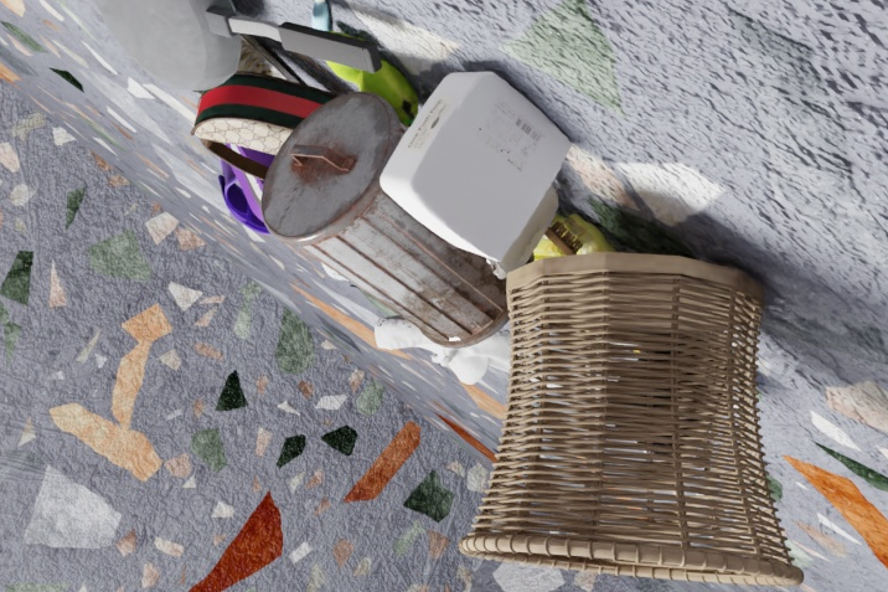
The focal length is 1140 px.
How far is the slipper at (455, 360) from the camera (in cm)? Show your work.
Edge pixels: (375, 344), (511, 357)
Physical span across the view ≈ 15.2 cm
Apparent span = √((511 − 375)² + (357 − 344)²) = 137 px
Distance = focal length × physical span ÷ apparent span = 1140 × 15.2 ÷ 137 = 126.5 cm
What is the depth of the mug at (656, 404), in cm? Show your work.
Edge pixels: (602, 398), (727, 397)
Physical span across the view ≈ 11.0 cm
Apparent span = √((727 − 602)² + (398 − 397)²) = 125 px
Distance = focal length × physical span ÷ apparent span = 1140 × 11.0 ÷ 125 = 100.3 cm
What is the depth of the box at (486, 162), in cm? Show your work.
Edge pixels: (411, 122), (553, 221)
Physical span across the view ≈ 12.4 cm
Apparent span = √((553 − 411)² + (221 − 122)²) = 173 px
Distance = focal length × physical span ÷ apparent span = 1140 × 12.4 ÷ 173 = 81.7 cm
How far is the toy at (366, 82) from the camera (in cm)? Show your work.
Edge pixels: (326, 62), (412, 122)
Physical span across the view ≈ 8.4 cm
Apparent span = √((412 − 326)² + (122 − 62)²) = 105 px
Distance = focal length × physical span ÷ apparent span = 1140 × 8.4 ÷ 105 = 91.2 cm
